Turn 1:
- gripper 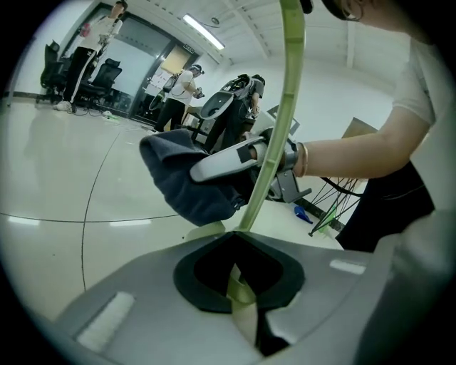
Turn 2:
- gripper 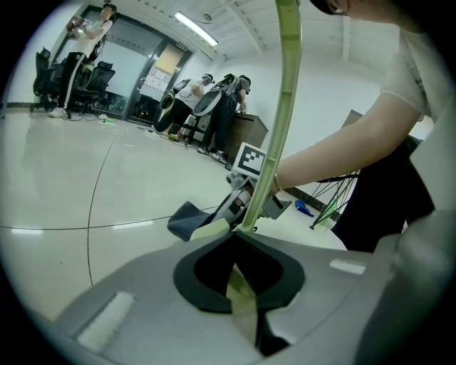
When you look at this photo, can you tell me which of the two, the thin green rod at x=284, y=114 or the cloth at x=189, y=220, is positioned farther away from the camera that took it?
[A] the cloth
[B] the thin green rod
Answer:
A
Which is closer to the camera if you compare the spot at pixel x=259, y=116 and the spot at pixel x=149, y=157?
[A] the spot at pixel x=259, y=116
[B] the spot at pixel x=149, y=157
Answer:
B
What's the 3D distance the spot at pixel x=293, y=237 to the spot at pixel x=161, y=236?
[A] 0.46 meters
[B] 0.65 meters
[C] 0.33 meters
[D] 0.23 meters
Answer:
A
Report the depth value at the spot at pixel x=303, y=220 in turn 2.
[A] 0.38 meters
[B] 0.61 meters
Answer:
B
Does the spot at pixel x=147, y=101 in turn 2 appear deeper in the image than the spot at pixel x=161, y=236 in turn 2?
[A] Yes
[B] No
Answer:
A
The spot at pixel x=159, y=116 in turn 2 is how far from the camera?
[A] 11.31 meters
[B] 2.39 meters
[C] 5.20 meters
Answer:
B
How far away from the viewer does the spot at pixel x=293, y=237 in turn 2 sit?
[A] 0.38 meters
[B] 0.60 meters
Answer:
A
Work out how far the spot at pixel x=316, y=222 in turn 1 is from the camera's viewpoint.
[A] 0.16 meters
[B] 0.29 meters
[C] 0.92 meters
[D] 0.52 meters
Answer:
C
